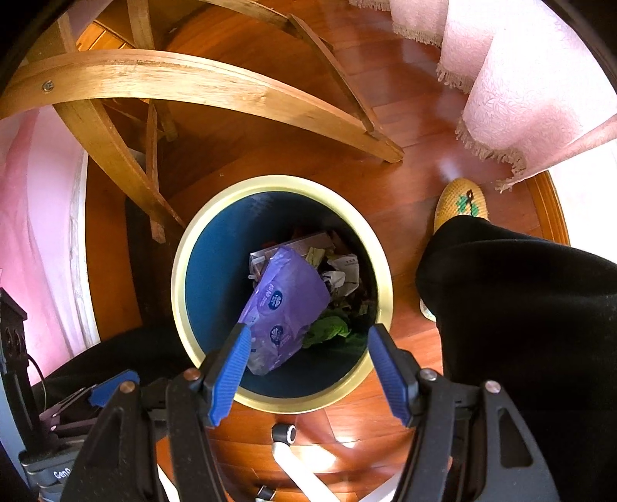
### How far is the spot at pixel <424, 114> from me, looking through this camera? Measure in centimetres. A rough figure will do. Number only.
39

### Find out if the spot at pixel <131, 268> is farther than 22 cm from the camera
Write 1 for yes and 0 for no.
1

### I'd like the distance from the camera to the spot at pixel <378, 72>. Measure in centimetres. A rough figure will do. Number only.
41

